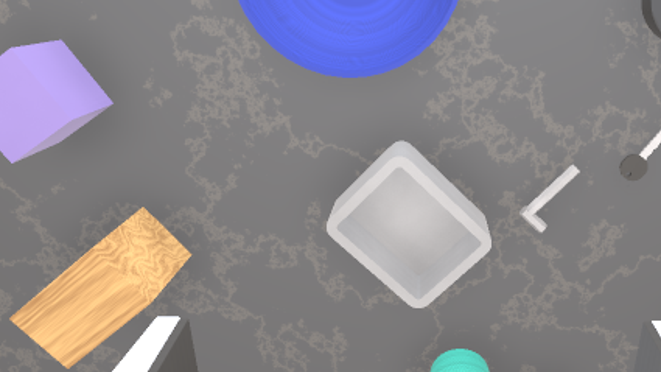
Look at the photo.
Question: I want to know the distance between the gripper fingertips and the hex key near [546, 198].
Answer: 331 mm

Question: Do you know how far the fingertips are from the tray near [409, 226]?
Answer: 329 mm

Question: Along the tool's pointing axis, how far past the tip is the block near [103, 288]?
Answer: 231 mm

